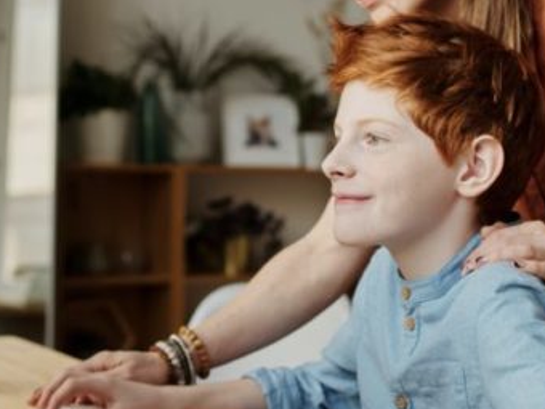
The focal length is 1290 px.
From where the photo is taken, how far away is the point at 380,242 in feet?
3.60

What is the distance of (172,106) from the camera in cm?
472

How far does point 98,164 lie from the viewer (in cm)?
449

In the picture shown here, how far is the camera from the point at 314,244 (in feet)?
4.91

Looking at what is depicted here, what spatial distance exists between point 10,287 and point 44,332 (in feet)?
0.67

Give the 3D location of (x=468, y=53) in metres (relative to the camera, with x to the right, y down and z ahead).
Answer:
(0.17, -0.13, 1.11)

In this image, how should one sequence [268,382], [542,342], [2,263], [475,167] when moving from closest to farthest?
[542,342] < [475,167] < [268,382] < [2,263]

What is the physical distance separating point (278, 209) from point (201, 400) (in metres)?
3.87

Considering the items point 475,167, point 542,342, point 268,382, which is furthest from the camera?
point 268,382

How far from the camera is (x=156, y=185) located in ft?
15.8

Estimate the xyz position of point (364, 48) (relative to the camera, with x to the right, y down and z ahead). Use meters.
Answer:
(0.08, -0.14, 1.13)

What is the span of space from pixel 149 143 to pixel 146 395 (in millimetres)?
3430

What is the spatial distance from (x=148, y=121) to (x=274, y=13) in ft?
2.48

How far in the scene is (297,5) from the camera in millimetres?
5086

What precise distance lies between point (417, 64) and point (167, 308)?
145 inches

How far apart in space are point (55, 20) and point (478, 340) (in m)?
3.58

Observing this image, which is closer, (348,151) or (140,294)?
(348,151)

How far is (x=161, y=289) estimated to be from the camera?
4742 mm

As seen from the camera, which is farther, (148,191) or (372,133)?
(148,191)

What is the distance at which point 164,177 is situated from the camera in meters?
4.77

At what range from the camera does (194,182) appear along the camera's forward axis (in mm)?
4957

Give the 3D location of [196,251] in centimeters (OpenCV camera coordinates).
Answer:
(-28, 17, 481)
